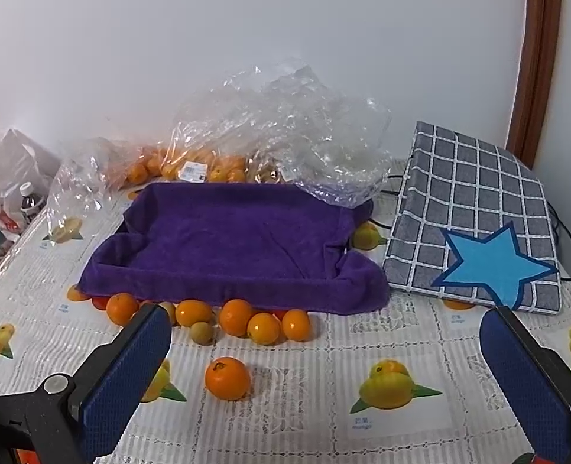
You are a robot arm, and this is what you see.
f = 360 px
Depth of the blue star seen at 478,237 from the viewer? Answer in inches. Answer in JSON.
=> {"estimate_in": 17.7}
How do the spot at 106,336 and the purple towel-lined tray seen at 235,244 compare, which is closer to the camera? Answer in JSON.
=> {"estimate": "spot at 106,336"}
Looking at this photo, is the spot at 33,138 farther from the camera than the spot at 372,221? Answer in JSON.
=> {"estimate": true}
